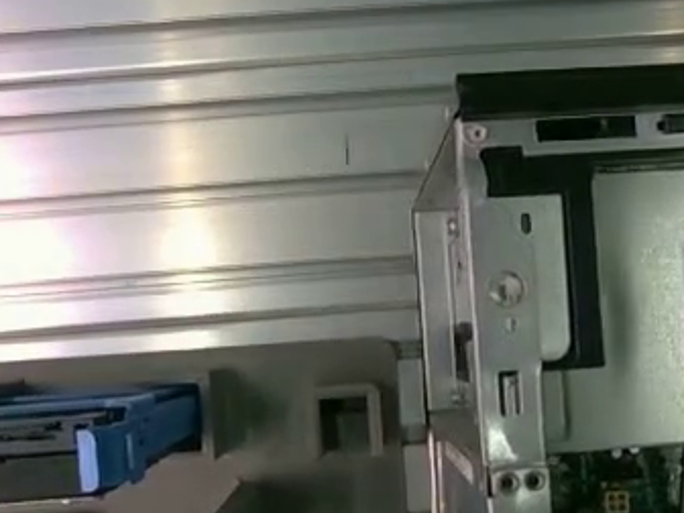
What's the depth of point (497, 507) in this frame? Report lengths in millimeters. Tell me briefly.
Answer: Point (497, 507) is at a depth of 199 mm.
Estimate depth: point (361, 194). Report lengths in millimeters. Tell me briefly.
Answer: Along the camera's viewing axis, point (361, 194) is 385 mm out.
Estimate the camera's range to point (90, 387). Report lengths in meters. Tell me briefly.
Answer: The estimated depth of point (90, 387) from the camera is 0.372 m.
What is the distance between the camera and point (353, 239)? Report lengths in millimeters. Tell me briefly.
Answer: In this image, the depth of point (353, 239) is roughly 383 mm.
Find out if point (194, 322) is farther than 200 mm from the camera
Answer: yes
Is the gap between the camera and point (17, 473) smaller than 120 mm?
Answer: no
